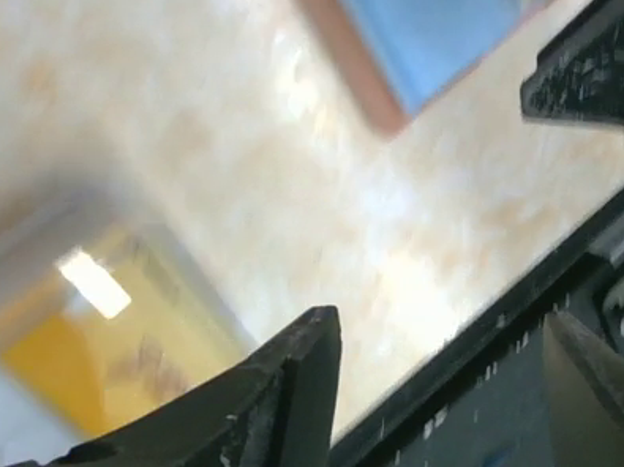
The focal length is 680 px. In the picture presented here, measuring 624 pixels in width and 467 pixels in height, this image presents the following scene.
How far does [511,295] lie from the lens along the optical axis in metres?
0.365

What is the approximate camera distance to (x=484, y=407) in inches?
15.04

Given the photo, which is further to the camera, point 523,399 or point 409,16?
point 523,399

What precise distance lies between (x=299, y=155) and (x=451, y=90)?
3.02 inches

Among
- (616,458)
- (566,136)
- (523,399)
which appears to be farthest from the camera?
(523,399)

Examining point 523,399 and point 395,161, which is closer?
point 395,161

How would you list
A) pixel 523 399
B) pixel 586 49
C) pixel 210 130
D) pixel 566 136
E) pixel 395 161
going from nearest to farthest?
pixel 586 49
pixel 210 130
pixel 395 161
pixel 566 136
pixel 523 399

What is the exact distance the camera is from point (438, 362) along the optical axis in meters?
0.356

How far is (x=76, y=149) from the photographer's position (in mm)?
243

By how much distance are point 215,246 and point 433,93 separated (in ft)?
0.361

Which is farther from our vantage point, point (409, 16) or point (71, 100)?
point (409, 16)

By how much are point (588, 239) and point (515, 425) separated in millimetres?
121

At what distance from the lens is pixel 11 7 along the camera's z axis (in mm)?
222

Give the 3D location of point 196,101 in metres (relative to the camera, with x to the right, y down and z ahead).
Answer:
(-0.040, -0.047, 0.255)

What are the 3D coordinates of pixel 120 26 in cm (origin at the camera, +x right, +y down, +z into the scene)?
(-6.0, -6.7, 23.6)

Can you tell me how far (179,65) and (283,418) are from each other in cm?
17.7

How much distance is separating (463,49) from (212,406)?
0.231m

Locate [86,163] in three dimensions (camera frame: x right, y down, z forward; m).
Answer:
(-0.074, -0.024, 0.246)

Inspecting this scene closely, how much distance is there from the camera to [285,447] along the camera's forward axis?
9.8 centimetres

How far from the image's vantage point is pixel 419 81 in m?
0.282

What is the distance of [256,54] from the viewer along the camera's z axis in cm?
25.8

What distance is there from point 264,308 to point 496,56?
0.505 ft

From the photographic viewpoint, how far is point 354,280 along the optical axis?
1.025 feet
